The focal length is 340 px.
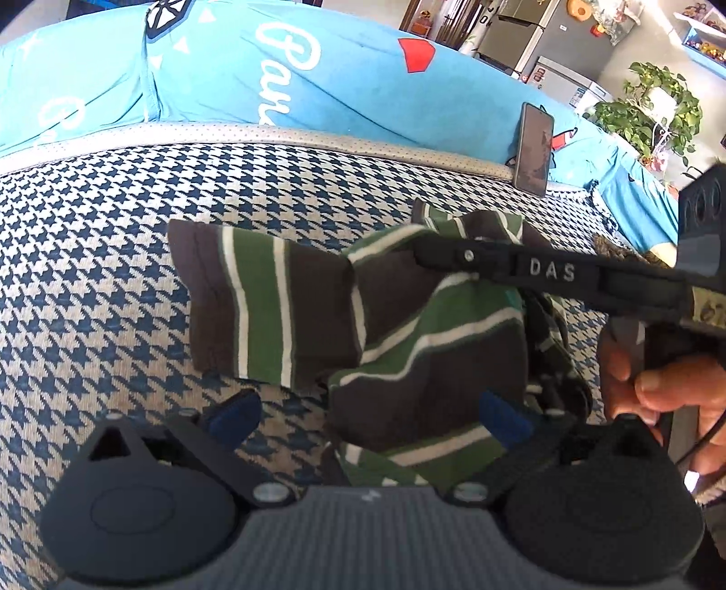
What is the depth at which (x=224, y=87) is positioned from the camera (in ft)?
0.987

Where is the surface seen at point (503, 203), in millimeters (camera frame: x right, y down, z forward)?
(187, -155, 435)

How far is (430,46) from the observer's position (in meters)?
0.360

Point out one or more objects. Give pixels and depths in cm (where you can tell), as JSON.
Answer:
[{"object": "houndstooth sofa seat", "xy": [114, 254], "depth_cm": 20.3}, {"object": "potted plant", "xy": [649, 114]}, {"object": "phone", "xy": [536, 154], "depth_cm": 48.4}, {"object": "crumpled shirt", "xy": [272, 309], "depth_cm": 19.4}]

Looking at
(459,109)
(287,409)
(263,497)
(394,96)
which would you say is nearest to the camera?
(263,497)

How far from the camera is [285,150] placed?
344mm

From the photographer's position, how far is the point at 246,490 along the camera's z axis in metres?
0.058

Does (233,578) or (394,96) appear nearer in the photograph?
(233,578)

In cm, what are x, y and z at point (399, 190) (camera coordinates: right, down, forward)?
(3.3, -13.8, 36.2)

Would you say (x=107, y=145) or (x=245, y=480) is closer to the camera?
(x=245, y=480)

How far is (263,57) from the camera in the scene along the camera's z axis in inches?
11.65

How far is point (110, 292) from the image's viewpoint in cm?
18.9

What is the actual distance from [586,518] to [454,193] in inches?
16.16

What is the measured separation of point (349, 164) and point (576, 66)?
2102 mm

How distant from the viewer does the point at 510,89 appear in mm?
432

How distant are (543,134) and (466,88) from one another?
0.176 m

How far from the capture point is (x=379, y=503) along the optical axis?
0.182 feet

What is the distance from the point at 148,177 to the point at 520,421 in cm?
34.8
